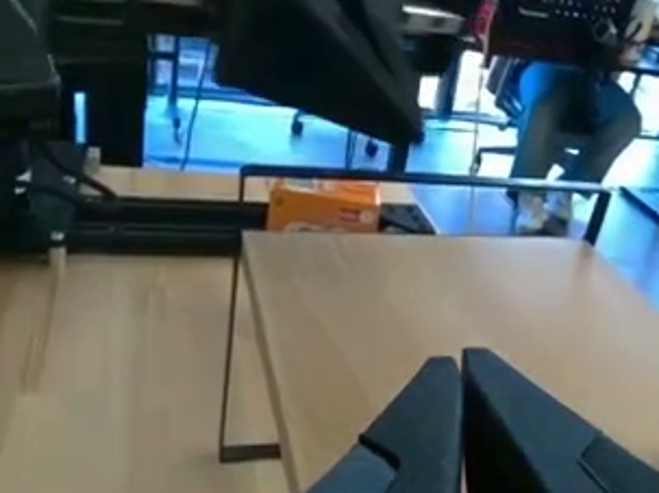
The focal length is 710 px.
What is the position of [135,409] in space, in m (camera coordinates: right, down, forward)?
(-0.118, 0.101, 0.445)

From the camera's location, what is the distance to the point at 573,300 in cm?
33.3

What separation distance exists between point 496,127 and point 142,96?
2727 millimetres

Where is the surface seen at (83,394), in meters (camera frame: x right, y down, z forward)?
(-0.151, 0.092, 0.451)

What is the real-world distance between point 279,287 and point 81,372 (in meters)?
0.22

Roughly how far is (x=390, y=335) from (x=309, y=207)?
0.19m

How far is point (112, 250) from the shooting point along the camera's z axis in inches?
23.93

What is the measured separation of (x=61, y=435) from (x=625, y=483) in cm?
40.9

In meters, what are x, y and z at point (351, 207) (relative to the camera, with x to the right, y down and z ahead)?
(0.016, -0.026, 0.468)

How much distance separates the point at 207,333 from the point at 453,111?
3196 millimetres

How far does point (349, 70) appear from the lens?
233mm

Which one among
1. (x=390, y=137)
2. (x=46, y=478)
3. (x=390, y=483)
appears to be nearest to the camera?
(x=390, y=483)

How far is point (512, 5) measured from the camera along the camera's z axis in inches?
86.40

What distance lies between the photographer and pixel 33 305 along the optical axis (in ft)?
1.74

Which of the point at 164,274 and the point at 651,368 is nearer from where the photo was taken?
the point at 651,368

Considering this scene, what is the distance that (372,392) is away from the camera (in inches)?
10.02

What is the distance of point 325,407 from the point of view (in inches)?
9.62

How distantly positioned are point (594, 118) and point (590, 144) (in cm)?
10.7

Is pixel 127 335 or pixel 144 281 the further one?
pixel 144 281

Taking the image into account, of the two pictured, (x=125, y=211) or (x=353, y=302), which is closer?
(x=353, y=302)

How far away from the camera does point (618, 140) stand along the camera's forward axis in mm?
2727

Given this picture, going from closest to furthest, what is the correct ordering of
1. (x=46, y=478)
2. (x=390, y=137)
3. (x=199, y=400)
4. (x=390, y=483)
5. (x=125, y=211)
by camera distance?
(x=390, y=483), (x=390, y=137), (x=46, y=478), (x=199, y=400), (x=125, y=211)

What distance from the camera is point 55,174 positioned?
64.2cm
